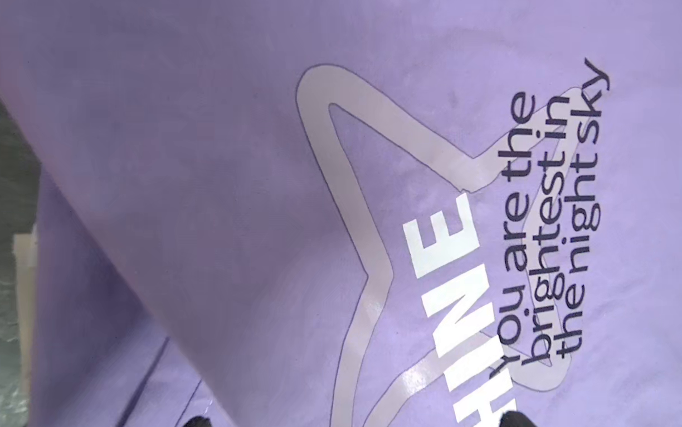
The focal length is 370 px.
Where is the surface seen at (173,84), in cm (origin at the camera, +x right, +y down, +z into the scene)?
(-5.1, -3.6, 11.8)

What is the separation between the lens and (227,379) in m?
0.130

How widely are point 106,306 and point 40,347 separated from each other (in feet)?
0.064

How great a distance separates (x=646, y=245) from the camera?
7.85 inches

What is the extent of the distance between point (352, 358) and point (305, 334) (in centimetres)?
2.3

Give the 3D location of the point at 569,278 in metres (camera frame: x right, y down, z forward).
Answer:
(0.116, 0.031, 0.183)

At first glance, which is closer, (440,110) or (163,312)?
(163,312)

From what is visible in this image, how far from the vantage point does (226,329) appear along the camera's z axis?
128 mm

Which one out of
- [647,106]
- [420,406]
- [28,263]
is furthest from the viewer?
[647,106]

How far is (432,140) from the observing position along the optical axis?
15.0cm

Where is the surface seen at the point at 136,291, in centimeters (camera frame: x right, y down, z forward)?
(-6.3, 2.3, 11.9)

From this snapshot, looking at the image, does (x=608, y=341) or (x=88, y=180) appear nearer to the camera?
(x=88, y=180)

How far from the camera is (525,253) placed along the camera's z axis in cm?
17.1

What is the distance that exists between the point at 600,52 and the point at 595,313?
0.123 m

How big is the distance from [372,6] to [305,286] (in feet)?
0.318

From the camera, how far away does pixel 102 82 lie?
0.112 metres

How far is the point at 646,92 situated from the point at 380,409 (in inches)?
7.80

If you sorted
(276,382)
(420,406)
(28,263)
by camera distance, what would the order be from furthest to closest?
1. (420,406)
2. (276,382)
3. (28,263)

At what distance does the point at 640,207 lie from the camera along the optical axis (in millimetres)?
195

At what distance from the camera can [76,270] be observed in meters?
0.113

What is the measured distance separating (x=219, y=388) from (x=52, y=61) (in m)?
0.104

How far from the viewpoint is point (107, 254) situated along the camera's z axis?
0.115m

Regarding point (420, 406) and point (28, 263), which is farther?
point (420, 406)
